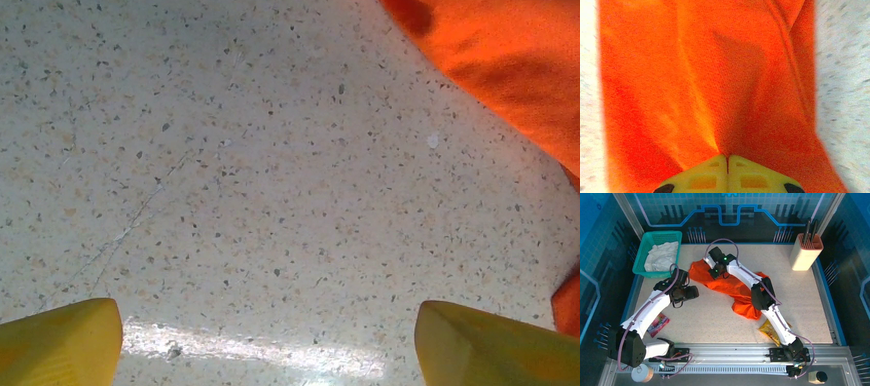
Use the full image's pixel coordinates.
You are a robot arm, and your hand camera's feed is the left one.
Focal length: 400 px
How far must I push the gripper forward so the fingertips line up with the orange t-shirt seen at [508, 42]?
14.9cm more.

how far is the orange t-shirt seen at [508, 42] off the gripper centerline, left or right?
Approximately 12.4cm right.

